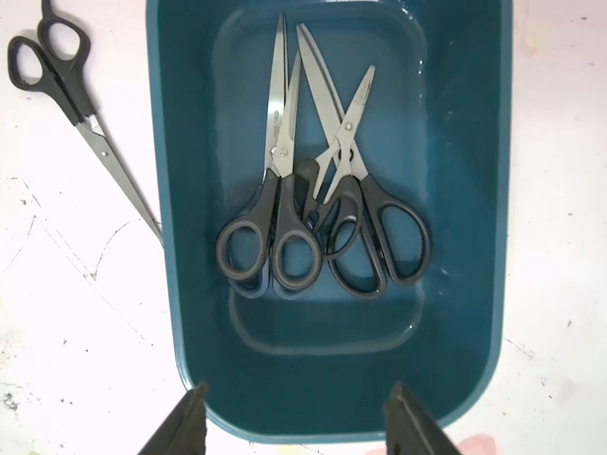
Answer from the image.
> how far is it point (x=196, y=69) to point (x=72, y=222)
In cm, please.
13 cm or so.
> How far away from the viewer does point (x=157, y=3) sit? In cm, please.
14 cm.
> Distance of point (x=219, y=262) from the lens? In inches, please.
Somewhere near 7 in.
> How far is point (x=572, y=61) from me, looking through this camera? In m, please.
It's 0.21 m away.
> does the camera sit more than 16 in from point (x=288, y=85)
Nope.
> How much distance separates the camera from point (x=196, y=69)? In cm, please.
The depth is 18 cm.
